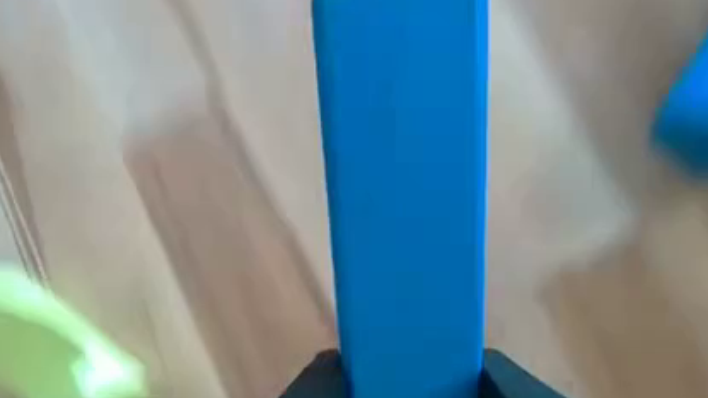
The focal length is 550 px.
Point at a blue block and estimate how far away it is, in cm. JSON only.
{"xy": [400, 33], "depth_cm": 7.1}
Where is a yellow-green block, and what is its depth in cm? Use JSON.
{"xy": [9, 339], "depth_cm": 19.4}
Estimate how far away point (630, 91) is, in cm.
16.1
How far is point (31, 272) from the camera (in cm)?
19.8
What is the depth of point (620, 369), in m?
0.16
